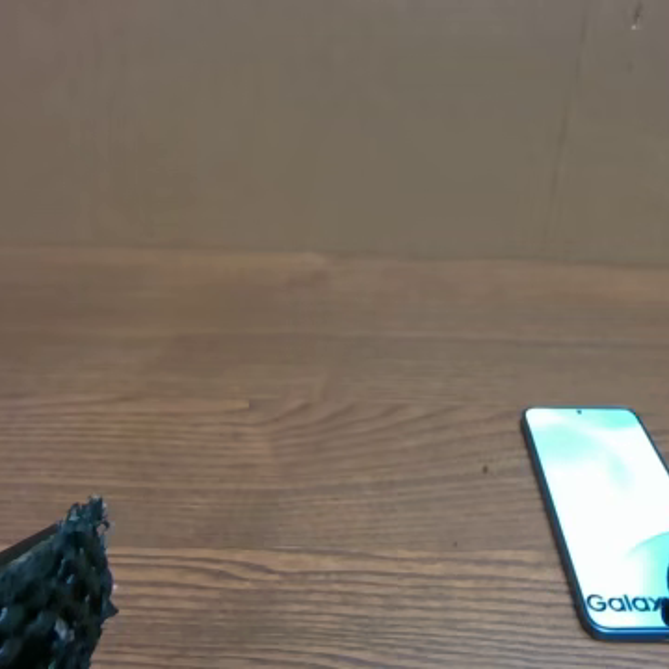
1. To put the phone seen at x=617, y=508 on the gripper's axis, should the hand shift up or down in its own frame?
down
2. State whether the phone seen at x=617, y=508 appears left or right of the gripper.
right
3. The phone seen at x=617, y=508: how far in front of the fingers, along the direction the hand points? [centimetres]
about 17.8 centimetres
